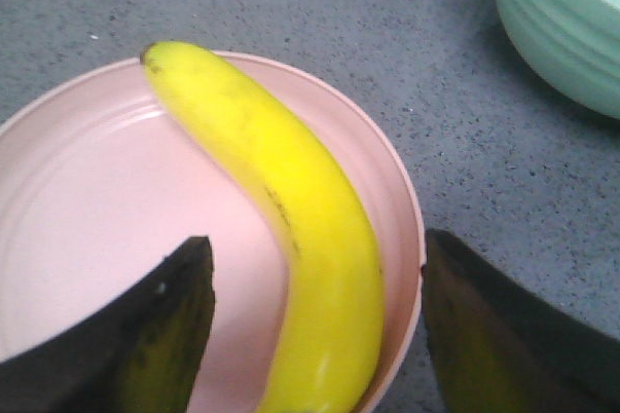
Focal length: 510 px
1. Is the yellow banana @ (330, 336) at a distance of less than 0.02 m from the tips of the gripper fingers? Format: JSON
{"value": false}
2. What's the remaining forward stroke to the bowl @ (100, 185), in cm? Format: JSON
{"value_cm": 11.8}
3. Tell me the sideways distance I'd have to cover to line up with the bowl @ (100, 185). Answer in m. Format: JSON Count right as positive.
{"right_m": -0.098}
